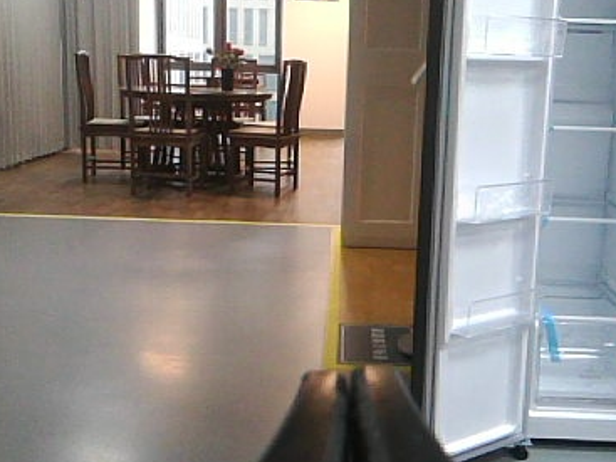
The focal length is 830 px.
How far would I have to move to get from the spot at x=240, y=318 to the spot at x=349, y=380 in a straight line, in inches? It's about 128.1 inches.
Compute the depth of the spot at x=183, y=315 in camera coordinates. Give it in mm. 3386 millimeters.
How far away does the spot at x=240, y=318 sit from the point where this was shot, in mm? Depth: 3345 millimeters.
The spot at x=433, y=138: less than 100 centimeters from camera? No.
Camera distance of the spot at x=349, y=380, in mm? 118 millimeters or so.
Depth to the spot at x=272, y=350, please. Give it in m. It's about 2.984 meters away.
